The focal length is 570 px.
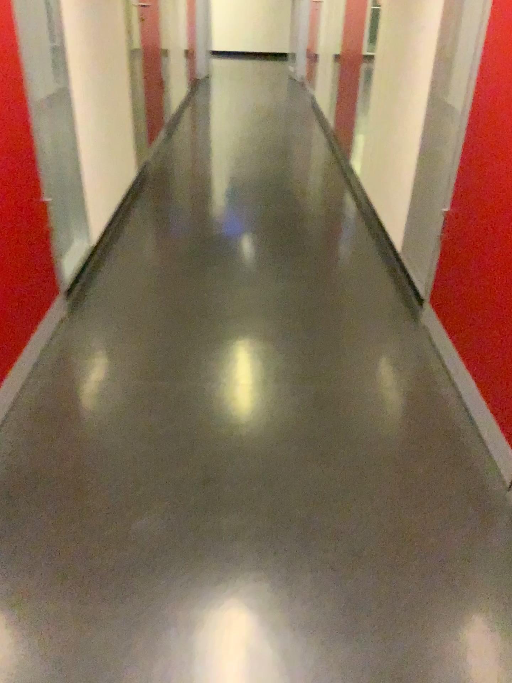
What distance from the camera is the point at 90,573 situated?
1.34 m

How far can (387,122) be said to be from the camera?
3072mm

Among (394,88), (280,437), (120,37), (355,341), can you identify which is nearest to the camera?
(280,437)

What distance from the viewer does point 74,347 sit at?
7.10 feet

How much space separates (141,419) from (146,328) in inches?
22.5

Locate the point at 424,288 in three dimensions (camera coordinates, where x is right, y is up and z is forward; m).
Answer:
(0.70, 0.19, 2.37)

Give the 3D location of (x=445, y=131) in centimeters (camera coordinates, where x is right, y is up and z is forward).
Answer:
(73, 78, 218)

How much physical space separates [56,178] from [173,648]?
80.8 inches

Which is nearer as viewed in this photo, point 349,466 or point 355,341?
point 349,466

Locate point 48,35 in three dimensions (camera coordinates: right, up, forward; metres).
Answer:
(-0.84, 1.21, 2.31)

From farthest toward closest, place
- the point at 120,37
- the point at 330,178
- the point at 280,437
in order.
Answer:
1. the point at 330,178
2. the point at 120,37
3. the point at 280,437

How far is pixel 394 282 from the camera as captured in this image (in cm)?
275

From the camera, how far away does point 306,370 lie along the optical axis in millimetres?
2086

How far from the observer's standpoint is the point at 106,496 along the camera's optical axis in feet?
5.06

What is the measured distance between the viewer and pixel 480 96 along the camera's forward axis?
1.82 meters

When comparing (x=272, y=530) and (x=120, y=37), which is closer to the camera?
(x=272, y=530)

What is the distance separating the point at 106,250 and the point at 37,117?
75 cm

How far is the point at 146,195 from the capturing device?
3756 mm

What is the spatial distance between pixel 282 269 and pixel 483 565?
5.76ft

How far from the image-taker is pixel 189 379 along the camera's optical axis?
202cm

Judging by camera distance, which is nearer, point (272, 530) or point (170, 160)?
point (272, 530)

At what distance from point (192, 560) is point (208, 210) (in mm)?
2541

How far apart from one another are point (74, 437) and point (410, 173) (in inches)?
72.9
